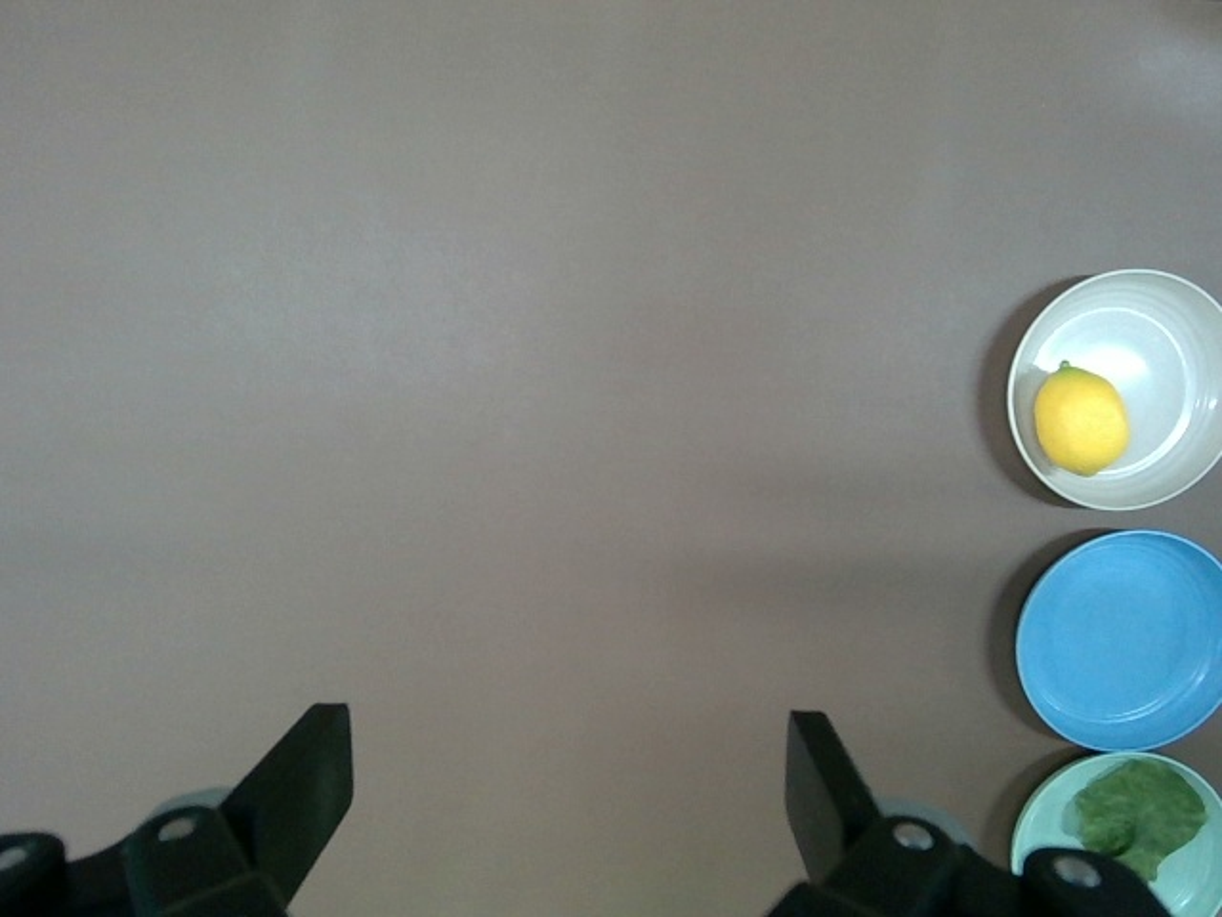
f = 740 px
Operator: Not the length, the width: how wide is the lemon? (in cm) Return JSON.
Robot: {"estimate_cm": 7.5}
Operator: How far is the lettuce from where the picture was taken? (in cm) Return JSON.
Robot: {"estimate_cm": 64.4}
